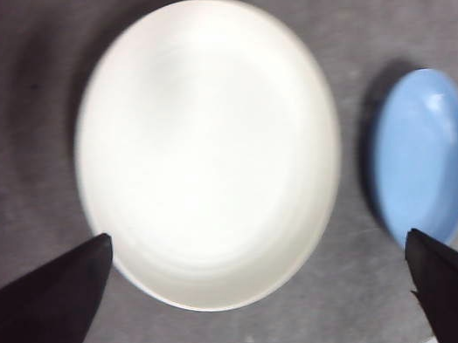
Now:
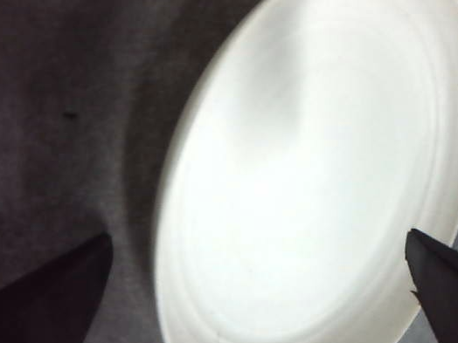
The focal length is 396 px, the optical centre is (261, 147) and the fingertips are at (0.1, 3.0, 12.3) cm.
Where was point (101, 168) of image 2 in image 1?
[52, 117]
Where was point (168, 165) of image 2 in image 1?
[80, 109]
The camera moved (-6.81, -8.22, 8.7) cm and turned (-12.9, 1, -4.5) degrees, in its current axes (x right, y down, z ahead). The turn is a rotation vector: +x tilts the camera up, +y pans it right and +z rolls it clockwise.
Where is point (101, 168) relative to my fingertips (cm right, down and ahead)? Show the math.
In image 1: (52, 117)
Lens distortion: small
With the camera's turn undone = (52, 117) rotated by (12.9, -1, 4.5) degrees = (39, 5)
Disparity in y = 5 - 168 = -163 px
Pixels from centre = 5 - 147 = -142 px
Depth = (focal length * move down - pixels from centre * move ahead) / disparity = (396 * (-8.22) - (-142) * 8.7) / (-163) = (-3255.12 - (-1235.4)) / (-163) = -2019.72 / (-163) = 12.4 cm
Right of the camera = (x - centre x) * depth / focal length = (101 - 261) * 12.4 / 396 = -5.0 cm
Down from the camera = (y - centre y) * depth / focal length = (168 - 147) * 12.4 / 396 = 0.7 cm
From the fingertips = (right, down, depth) - fingertips = (-5.0, 0.7, 12.4) - (0.1, 3.0, 12.3) = (-5.1, -2.3, 0.1) cm
If I closed now, would that point be between the fingertips? no
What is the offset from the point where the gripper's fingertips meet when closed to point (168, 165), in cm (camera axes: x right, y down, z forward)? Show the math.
In image 1: (80, 109)
Lens distortion: small
With the camera's turn undone = (80, 109) rotated by (12.9, -1, 4.5) degrees = (69, -1)
Disparity in y = -1 - 165 = -166 px
Pixels from centre = -1 - 147 = -148 px
Depth = (focal length * move down - pixels from centre * move ahead) / disparity = (396 * (-8.22) - (-148) * 8.7) / (-166) = (-3255.12 - (-1287.6)) / (-166) = -1967.52 / (-166) = 11.9 cm
Right of the camera = (x - centre x) * depth / focal length = (168 - 261) * 11.9 / 396 = -2.8 cm
Down from the camera = (y - centre y) * depth / focal length = (165 - 147) * 11.9 / 396 = 0.5 cm
From the fingertips = (right, down, depth) - fingertips = (-2.8, 0.5, 11.9) - (0.1, 3.0, 12.3) = (-2.9, -2.5, -0.4) cm
If I closed now, would that point be between the fingertips? no
